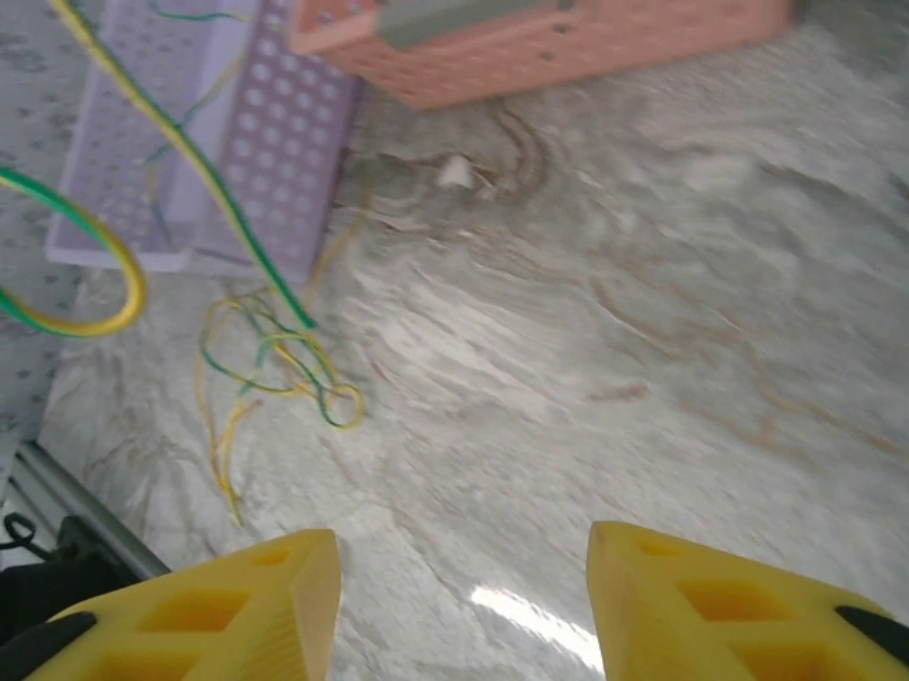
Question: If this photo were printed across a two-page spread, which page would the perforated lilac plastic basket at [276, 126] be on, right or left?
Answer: left

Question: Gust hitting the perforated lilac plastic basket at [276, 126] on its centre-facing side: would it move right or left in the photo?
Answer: left

